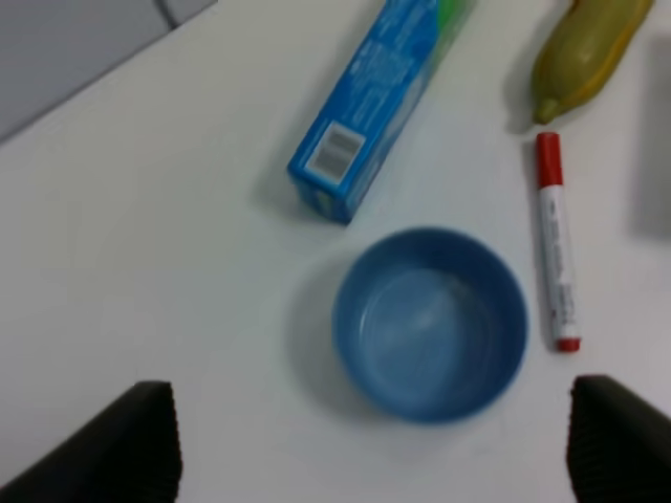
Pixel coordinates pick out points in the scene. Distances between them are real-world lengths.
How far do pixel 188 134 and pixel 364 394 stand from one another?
9.36 inches

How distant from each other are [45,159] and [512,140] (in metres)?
0.355

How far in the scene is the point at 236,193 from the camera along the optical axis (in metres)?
0.475

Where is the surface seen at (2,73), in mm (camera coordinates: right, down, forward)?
(-240, -128, 455)

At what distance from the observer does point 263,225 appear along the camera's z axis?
466 millimetres

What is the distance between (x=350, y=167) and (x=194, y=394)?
0.189 m

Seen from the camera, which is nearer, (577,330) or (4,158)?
(577,330)

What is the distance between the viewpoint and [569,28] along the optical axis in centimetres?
44.1

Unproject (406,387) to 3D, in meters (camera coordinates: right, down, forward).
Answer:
(0.043, 0.087, 0.419)

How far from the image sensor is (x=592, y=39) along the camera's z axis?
434 millimetres

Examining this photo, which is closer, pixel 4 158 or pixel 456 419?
pixel 456 419

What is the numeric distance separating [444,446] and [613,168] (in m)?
0.228

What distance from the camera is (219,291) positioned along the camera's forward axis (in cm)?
45.7

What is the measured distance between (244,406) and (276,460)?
4.2 cm

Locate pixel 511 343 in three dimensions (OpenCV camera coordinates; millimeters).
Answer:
(105, 55, 396)

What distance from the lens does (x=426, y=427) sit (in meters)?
0.419

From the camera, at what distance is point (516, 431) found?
0.414 metres

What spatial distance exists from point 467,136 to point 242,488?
29.2 centimetres

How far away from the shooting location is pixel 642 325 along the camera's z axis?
0.424 meters

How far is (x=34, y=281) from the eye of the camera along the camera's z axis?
0.471 metres
